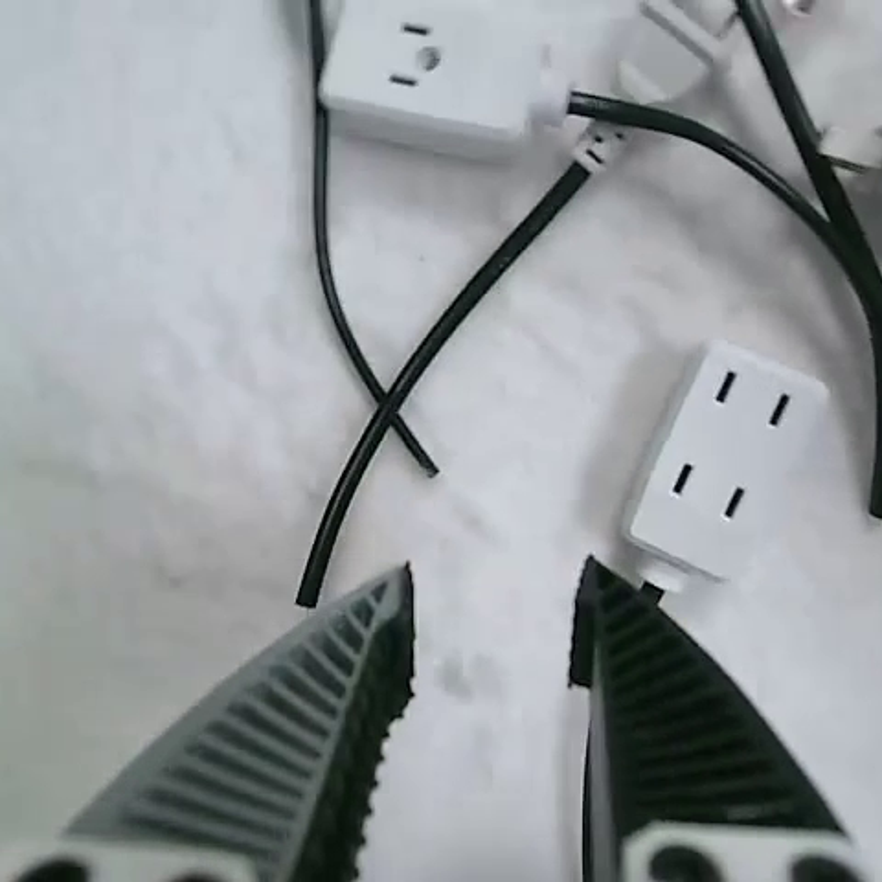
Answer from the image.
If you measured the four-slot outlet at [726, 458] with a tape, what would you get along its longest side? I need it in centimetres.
5.1 cm
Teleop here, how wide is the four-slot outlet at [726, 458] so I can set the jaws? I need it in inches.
1.2 in
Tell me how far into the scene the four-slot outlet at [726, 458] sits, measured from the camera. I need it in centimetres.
18.9 cm
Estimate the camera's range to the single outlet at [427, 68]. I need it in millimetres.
190 mm
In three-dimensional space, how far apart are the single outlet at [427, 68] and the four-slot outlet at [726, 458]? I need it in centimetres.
11.2 cm
